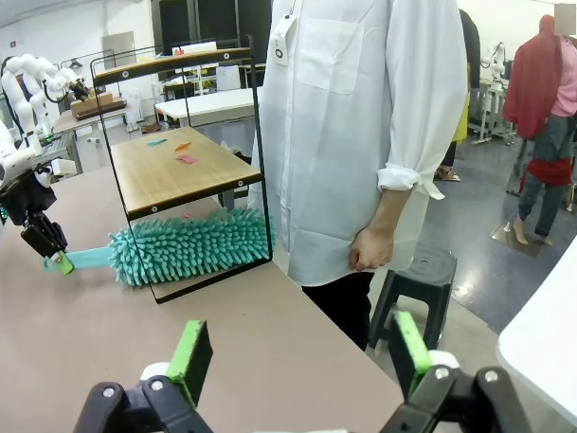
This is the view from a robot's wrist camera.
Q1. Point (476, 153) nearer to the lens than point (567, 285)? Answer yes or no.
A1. no

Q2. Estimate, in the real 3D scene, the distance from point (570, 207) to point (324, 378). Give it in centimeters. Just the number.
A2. 288.2

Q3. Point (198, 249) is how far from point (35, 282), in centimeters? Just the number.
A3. 35.9

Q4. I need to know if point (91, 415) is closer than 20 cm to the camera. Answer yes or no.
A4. yes

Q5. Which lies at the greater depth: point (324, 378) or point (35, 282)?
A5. point (35, 282)

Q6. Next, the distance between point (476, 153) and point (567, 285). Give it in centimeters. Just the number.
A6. 341.9

